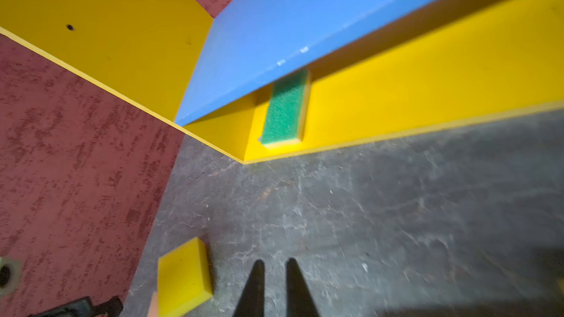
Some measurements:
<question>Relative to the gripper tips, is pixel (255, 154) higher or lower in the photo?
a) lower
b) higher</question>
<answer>b</answer>
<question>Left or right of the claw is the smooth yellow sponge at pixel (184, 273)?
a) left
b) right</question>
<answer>a</answer>
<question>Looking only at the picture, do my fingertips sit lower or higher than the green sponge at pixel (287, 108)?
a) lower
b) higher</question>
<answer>a</answer>
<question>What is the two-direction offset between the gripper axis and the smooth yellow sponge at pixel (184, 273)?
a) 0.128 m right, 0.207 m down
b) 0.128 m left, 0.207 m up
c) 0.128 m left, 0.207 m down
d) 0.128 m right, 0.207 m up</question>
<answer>c</answer>
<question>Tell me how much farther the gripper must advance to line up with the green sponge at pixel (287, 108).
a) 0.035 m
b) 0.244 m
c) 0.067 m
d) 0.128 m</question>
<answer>b</answer>
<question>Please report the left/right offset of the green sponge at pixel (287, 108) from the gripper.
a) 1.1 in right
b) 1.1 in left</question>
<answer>a</answer>
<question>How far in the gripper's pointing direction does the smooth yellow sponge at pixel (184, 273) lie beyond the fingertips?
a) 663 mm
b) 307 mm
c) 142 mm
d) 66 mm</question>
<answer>c</answer>
